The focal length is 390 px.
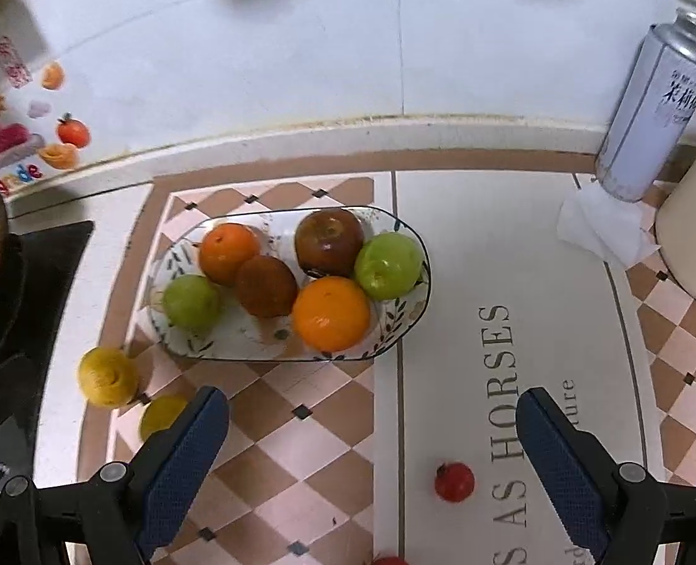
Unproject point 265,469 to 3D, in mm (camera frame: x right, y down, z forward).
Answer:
(-72, 159, 297)

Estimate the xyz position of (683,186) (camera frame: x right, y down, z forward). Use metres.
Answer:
(0.364, -0.107, 0.294)

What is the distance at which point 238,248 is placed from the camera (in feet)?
1.138

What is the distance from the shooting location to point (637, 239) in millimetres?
341

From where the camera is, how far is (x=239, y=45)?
33.5 cm

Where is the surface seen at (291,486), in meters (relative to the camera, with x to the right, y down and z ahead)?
(-0.049, 0.169, 0.288)

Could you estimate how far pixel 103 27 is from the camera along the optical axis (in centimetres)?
28.7

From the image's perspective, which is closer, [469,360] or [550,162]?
[469,360]

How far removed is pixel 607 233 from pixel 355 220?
0.893ft

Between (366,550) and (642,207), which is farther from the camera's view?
(642,207)

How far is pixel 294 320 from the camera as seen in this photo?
309 millimetres

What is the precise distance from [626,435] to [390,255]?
0.271 m

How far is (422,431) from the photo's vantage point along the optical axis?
298 millimetres

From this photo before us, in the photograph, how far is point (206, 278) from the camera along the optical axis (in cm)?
34.3

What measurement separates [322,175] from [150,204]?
0.240 metres

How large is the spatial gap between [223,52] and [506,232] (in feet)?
1.165

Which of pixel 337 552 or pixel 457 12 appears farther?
pixel 457 12

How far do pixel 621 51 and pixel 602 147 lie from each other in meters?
0.133

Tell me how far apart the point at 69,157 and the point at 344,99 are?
0.421 metres

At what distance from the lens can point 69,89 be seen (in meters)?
0.349

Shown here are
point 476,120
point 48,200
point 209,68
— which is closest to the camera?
point 209,68

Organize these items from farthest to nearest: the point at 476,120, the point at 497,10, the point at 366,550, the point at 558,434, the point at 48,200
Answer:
the point at 48,200 > the point at 476,120 > the point at 497,10 > the point at 366,550 > the point at 558,434

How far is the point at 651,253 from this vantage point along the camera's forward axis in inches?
13.10
